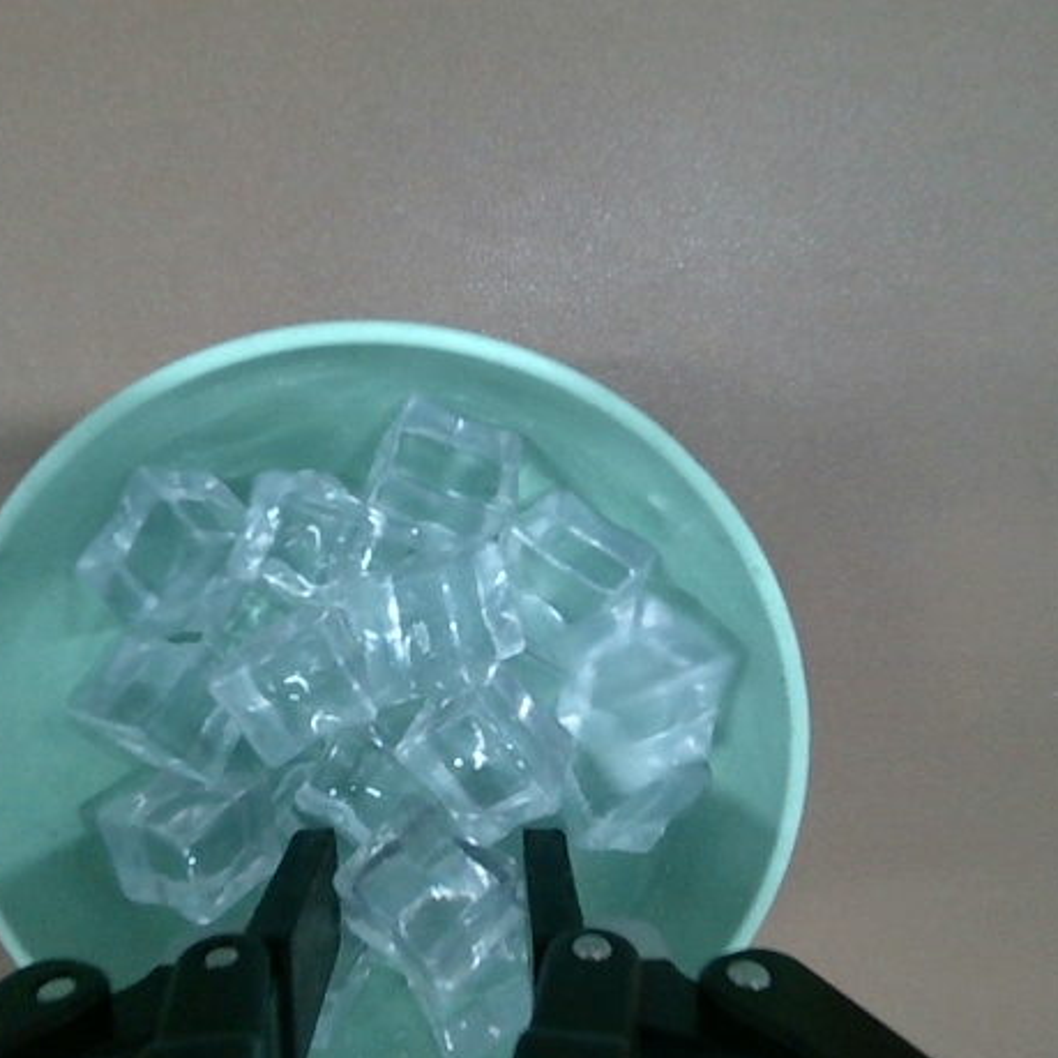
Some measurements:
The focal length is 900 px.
Where would the pale green bowl at <293, 399> land, top or bottom, once the image is given a quarter-turn clockwise?
=> top
If the camera pans left, does the pale green bowl at <293, 399> leave the frame earlier or later than whatever is at the centre right now?
=> later
